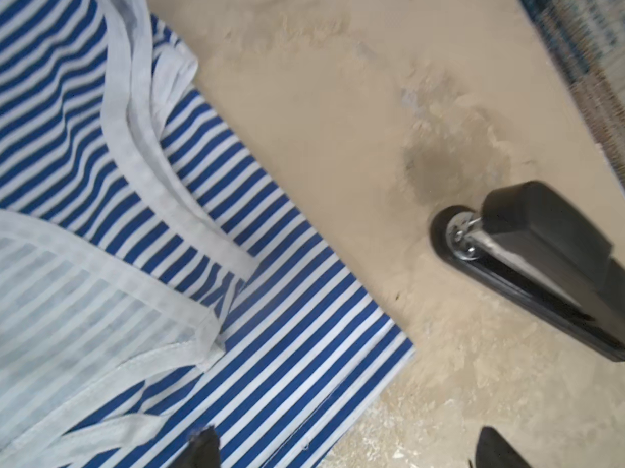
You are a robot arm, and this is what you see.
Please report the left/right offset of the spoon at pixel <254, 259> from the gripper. Not found
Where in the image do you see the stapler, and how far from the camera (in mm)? <564, 273>, 171 mm
